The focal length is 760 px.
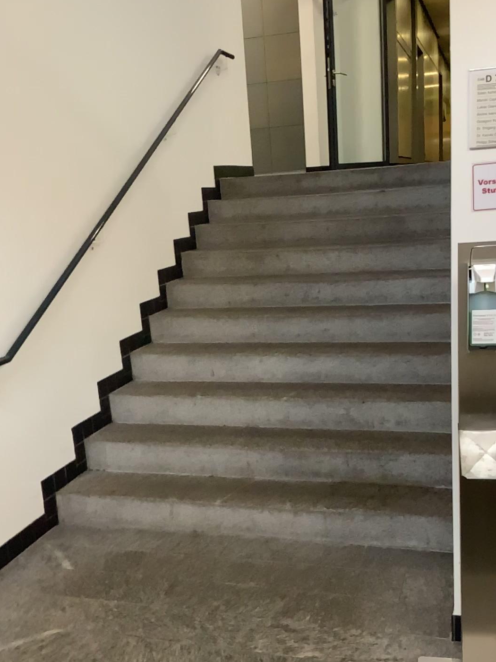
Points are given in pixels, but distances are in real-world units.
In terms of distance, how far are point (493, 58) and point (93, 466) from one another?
104 inches

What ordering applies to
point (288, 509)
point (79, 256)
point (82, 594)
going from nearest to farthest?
point (82, 594) → point (288, 509) → point (79, 256)

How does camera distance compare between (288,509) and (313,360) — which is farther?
(313,360)

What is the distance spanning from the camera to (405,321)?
13.9ft

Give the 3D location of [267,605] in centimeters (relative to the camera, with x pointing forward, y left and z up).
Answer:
(278, -7, -102)

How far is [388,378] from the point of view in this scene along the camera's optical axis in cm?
386

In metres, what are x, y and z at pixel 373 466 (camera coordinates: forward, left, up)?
(3.44, -0.58, -0.62)

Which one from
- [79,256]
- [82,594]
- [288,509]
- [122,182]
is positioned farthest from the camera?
[122,182]

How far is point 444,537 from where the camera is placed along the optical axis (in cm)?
308

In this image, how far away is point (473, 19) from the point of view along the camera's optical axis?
2.09 m

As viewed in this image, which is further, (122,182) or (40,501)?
(122,182)

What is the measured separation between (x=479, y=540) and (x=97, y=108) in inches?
120

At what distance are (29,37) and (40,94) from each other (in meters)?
0.24

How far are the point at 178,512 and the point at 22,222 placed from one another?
1.49 meters

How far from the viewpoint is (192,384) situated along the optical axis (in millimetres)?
4161

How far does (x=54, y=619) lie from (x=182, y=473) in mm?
1021

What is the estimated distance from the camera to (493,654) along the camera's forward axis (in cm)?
233

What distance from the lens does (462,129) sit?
2124mm

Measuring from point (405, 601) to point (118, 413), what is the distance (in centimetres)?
196

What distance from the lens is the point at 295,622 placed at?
2.65 m

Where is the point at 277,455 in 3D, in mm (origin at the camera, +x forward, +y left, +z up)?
(3632, -145, -603)

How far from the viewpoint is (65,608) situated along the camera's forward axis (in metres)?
2.86
